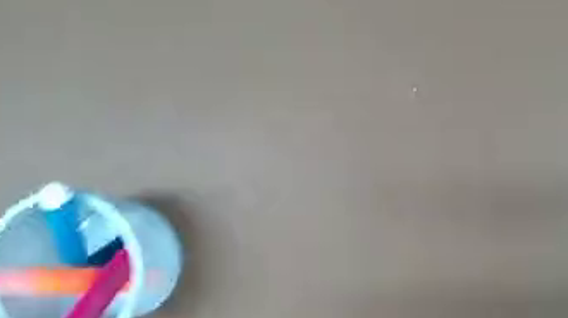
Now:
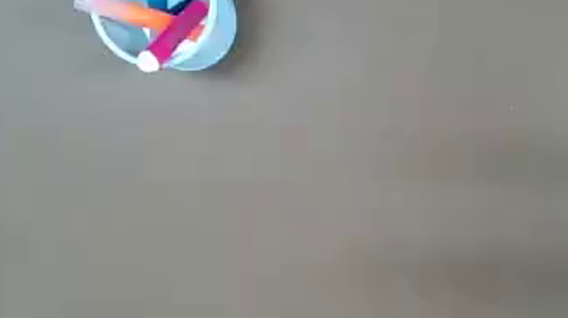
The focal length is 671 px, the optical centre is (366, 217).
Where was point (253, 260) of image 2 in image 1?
out of view
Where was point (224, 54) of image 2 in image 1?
[168, 295]
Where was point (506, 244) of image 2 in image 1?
out of view
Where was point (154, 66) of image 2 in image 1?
out of view
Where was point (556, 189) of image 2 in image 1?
out of view
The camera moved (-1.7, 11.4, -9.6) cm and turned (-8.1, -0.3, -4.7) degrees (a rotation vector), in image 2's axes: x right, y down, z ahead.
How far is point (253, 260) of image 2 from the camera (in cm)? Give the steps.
In image 1: out of view, so can't triangulate
Estimated depth: about 59.6 cm
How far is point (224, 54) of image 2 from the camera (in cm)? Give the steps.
In image 1: (168, 295)
Lens distortion: small
Corrected for the turn = (168, 295) rotated by (8.1, 0.3, 4.7) degrees = (171, 184)
Shift in y = 184 - 54 = 130 px
Pixels from centre = 184 - 217 = -33 px
Depth = (focal length * move down - pixels from centre * move ahead) / shift = (671 * 11.4 - (-33) * (-9.6)) / 130 = (7649.4 - 316.8) / 130 = 7332.6 / 130 = 56.4 cm
